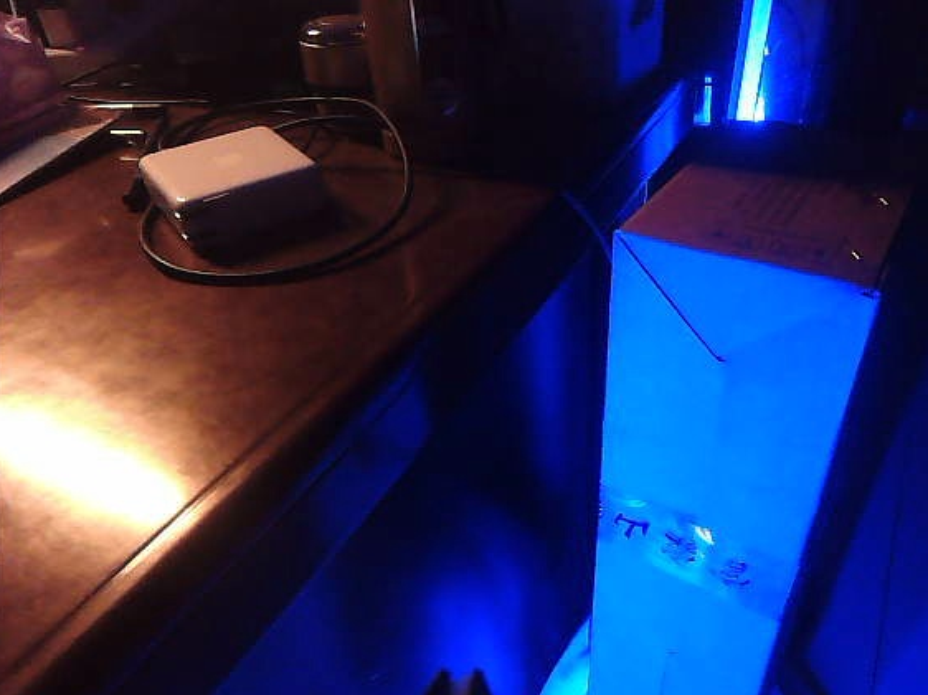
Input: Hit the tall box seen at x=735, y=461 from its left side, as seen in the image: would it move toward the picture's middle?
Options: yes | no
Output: no
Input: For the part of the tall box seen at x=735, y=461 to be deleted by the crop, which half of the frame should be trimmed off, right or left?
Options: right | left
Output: right
